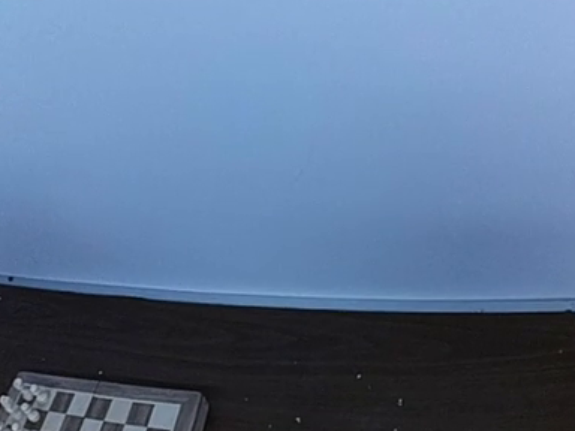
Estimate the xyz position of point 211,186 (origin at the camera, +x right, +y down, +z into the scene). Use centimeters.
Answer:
(-9.0, -3.4, 60.3)

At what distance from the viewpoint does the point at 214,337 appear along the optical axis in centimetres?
64.4

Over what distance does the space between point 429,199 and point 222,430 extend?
0.345 m

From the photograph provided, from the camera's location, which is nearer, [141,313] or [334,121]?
[334,121]

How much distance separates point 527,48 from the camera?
16.25 inches

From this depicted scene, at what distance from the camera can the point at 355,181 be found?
21.69 inches

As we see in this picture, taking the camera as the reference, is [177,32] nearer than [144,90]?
Yes

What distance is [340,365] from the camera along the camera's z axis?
1.883ft

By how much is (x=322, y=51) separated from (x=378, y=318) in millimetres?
333

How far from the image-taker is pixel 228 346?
629 mm

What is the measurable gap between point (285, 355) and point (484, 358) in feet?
0.776

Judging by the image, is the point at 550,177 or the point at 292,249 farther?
the point at 292,249

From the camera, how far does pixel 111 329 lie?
0.690 m

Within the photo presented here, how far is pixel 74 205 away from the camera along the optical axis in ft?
2.252

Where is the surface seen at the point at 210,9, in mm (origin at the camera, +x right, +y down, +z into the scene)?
(-80, -199, 468)

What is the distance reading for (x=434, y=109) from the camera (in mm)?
476

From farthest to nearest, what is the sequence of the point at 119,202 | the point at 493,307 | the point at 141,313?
the point at 141,313 → the point at 119,202 → the point at 493,307

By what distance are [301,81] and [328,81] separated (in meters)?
0.027

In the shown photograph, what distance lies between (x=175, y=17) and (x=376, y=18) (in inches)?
7.87

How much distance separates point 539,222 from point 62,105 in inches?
23.07

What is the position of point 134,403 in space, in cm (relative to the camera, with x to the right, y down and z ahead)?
(-18.4, 21.6, 55.1)

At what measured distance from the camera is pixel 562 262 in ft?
1.804

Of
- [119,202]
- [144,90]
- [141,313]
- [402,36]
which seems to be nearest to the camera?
[402,36]
